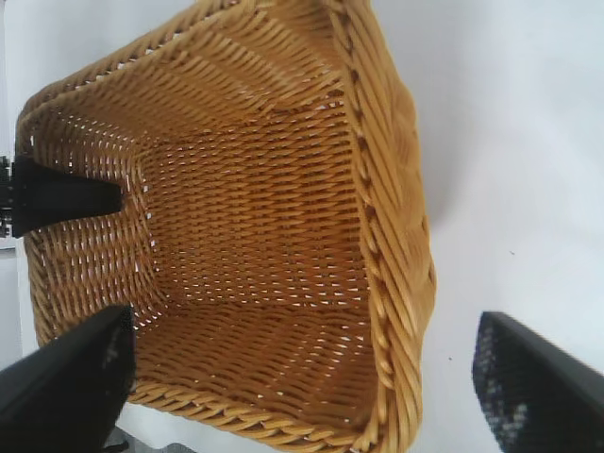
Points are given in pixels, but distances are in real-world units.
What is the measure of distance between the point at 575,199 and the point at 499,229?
0.038m

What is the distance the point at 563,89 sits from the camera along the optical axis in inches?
9.25

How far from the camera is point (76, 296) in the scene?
34.1 cm

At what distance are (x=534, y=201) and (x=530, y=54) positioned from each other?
0.073m

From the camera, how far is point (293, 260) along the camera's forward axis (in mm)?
336

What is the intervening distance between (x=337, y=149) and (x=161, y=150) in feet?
0.526

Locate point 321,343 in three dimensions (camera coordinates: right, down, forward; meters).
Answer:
(0.010, 0.077, 0.292)

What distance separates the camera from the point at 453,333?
10.72 inches

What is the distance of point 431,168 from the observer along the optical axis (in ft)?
0.904

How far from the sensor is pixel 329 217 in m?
0.317

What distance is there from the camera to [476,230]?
0.262m

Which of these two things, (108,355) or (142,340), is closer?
(108,355)

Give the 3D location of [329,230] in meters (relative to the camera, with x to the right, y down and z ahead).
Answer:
(0.016, 0.010, 0.317)

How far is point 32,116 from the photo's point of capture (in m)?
0.316

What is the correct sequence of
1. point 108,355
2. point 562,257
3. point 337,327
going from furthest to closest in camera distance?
1. point 337,327
2. point 562,257
3. point 108,355

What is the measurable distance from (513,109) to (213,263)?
242 millimetres

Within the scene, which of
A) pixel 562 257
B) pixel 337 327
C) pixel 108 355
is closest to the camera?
pixel 108 355

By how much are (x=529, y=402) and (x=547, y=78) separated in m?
0.191

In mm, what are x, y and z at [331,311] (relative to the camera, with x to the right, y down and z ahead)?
(17, 64, 318)

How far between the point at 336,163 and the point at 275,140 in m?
0.055

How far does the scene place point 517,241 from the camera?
25.0cm

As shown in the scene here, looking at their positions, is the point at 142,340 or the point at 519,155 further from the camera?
the point at 142,340

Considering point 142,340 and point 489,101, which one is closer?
point 489,101
